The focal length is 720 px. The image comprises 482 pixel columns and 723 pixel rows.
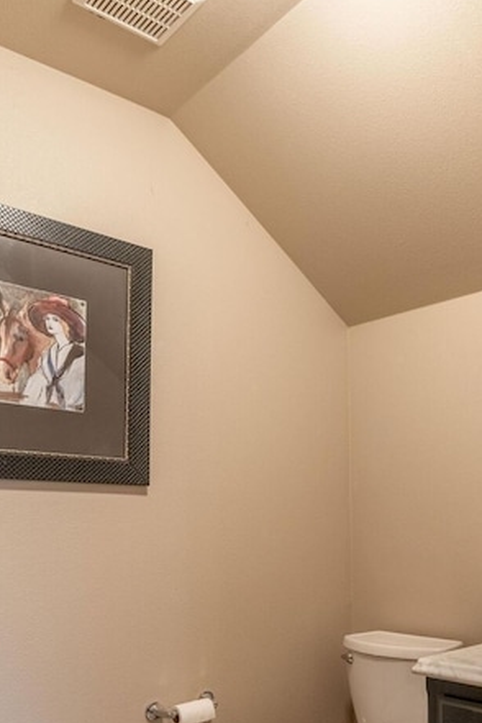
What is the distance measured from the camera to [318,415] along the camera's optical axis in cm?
268

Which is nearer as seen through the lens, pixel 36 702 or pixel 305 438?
pixel 36 702

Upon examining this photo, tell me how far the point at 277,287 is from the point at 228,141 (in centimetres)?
49

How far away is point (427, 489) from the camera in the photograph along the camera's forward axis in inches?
94.4

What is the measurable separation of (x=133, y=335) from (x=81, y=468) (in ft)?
1.40

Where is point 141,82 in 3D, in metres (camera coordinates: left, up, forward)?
(0.26, 0.75, 2.31)

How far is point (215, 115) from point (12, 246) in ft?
2.42

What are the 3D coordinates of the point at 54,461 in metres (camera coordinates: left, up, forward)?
(0.50, -0.28, 2.03)

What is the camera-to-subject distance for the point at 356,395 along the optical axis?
2.75 metres

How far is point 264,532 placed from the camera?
95.5 inches

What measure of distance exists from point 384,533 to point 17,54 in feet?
5.89

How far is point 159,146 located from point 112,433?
2.97ft

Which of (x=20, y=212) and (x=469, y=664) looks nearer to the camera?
(x=469, y=664)

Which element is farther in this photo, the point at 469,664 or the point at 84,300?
the point at 84,300

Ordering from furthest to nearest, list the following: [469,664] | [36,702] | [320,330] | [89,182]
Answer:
[320,330]
[89,182]
[36,702]
[469,664]

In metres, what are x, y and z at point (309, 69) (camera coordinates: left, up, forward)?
(-0.19, 0.74, 2.09)

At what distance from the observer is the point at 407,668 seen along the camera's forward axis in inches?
82.8

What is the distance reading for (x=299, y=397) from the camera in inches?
103

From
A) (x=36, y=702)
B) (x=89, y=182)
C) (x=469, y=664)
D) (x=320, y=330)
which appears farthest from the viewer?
(x=320, y=330)

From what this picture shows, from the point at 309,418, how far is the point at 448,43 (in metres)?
1.26

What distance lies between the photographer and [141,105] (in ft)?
7.92

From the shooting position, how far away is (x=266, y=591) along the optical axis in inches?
93.8

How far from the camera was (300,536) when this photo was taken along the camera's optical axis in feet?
8.27
